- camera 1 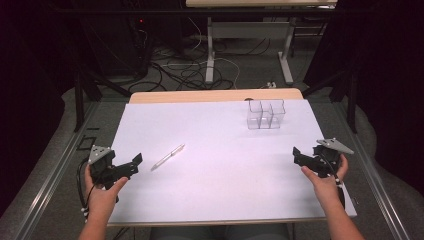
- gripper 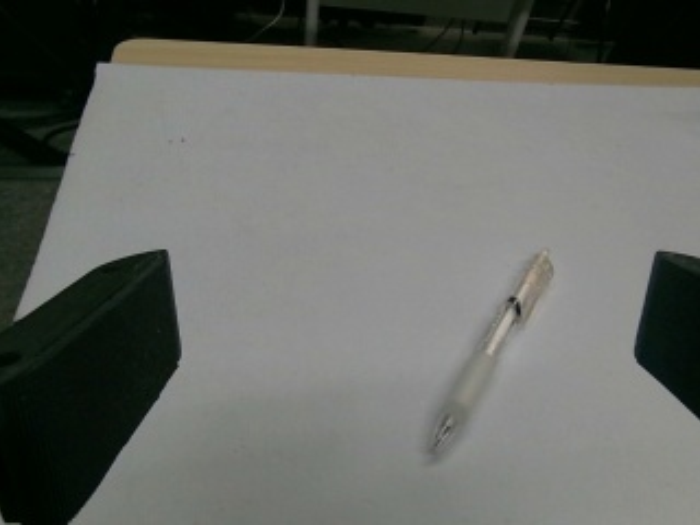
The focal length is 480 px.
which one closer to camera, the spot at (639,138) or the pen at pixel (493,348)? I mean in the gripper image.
the pen at pixel (493,348)
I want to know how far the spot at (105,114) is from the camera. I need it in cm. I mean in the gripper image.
approx. 33.1 centimeters
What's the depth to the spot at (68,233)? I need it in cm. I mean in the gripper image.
approx. 25.6 centimeters
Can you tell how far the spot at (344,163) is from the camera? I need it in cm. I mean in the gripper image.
approx. 32.8 centimeters
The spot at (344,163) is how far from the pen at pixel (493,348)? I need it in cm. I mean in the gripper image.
approx. 16.5 centimeters
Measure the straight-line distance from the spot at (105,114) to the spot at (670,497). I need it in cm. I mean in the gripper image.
approx. 38.8 centimeters
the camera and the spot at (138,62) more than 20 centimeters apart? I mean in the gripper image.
yes
